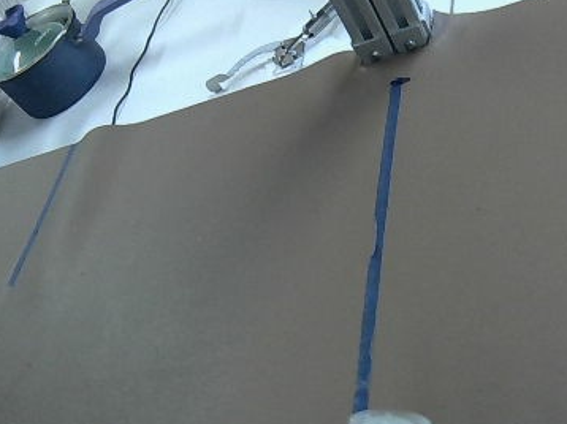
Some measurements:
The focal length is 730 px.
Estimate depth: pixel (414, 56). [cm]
It's about 63.6 centimetres away.
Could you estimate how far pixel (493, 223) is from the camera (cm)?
Maybe 48.1 centimetres.
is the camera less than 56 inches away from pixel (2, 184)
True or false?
True
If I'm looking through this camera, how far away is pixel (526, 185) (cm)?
It's 48.7 centimetres away.
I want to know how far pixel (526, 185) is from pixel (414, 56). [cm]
That's roughly 19.6 centimetres.
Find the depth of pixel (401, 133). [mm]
I'd estimate 585 millimetres.
